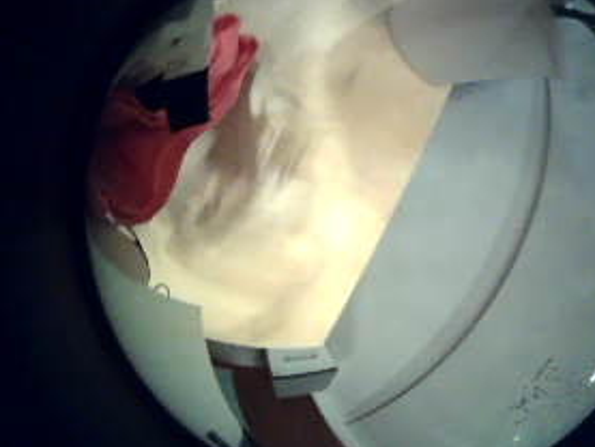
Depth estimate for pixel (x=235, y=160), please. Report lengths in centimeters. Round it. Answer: 17
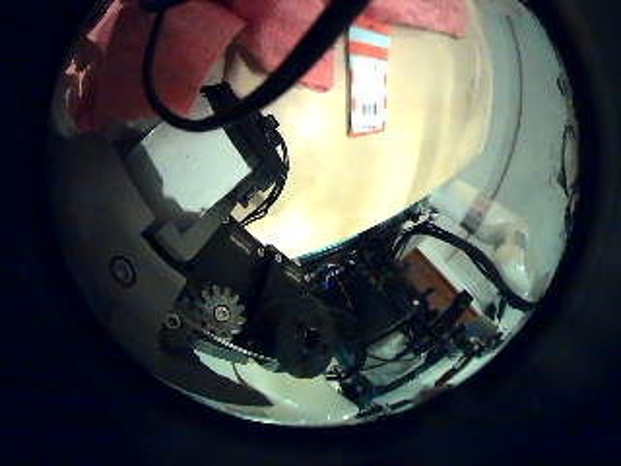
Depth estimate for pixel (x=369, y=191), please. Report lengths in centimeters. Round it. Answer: 15
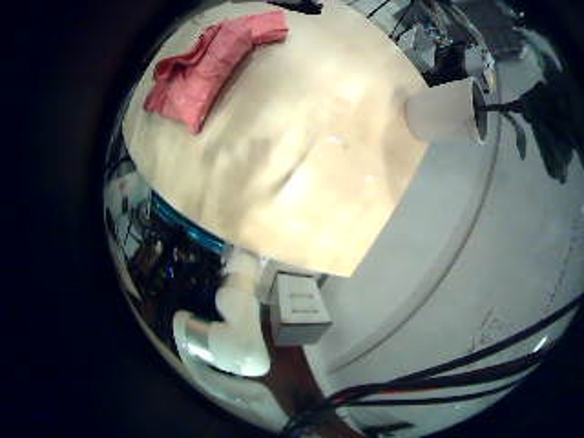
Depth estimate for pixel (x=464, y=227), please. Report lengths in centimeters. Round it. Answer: 57
